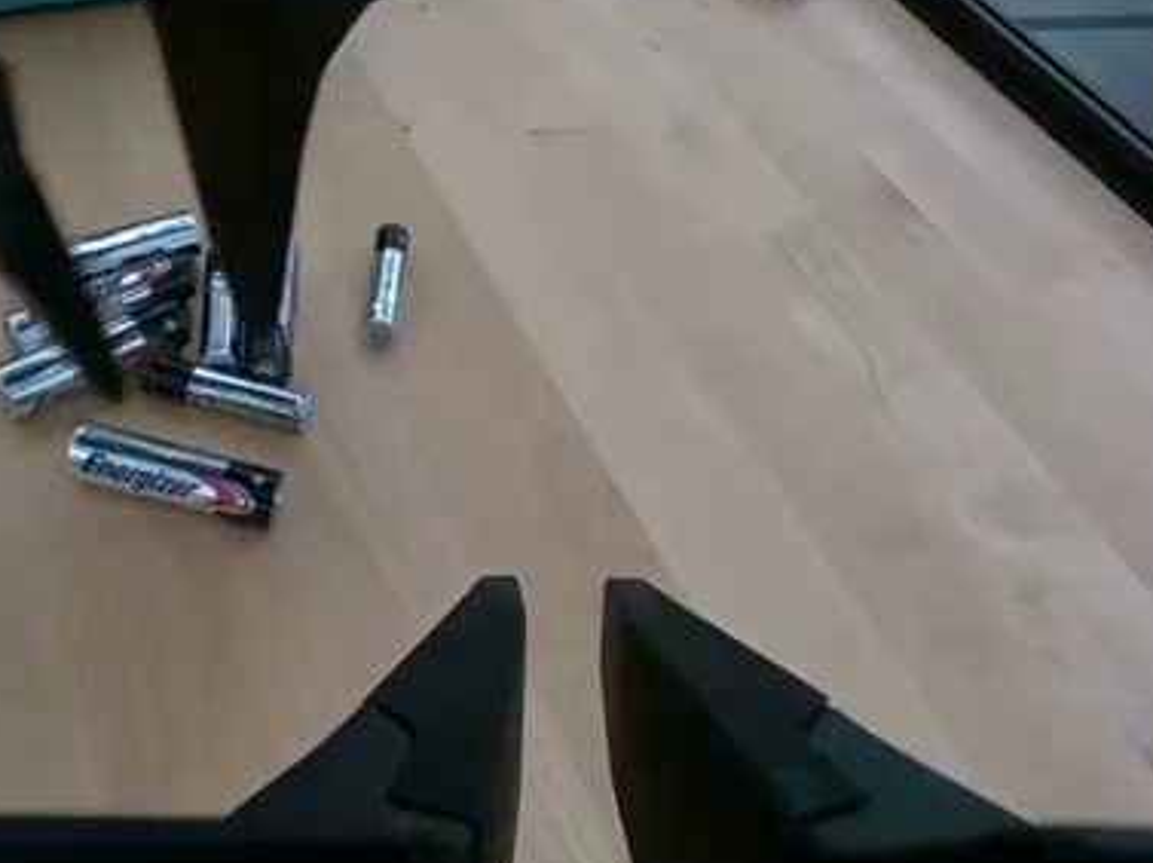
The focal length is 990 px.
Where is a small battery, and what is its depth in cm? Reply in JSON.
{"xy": [120, 460], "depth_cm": 23.1}
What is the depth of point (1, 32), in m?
0.337
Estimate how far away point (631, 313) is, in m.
0.314
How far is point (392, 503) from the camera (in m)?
0.251
